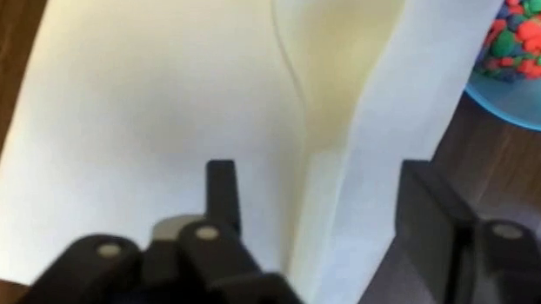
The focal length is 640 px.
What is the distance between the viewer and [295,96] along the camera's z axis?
17.9cm

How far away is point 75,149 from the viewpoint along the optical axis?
15.8 cm

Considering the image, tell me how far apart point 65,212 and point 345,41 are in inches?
3.46

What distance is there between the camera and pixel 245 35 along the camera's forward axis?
167 mm

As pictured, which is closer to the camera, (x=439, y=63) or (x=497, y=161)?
(x=439, y=63)

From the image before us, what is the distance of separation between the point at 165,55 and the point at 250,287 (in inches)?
3.10

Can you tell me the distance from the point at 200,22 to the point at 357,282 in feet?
0.335

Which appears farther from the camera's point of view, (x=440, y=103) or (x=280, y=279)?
(x=440, y=103)

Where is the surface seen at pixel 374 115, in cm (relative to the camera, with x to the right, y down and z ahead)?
(3.0, -1.1, 19.3)

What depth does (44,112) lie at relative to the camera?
152mm

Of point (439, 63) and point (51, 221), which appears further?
point (439, 63)

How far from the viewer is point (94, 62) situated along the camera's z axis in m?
0.153

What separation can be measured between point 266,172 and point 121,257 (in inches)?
3.06

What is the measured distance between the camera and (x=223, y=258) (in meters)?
0.117

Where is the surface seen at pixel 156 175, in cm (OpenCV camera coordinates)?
(-3.1, 0.6, 17.0)

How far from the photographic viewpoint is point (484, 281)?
12.0 cm

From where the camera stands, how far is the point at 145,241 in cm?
17.5

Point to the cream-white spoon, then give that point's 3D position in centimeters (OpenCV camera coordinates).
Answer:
(332,97), at (1.7, -1.5, 18.1)
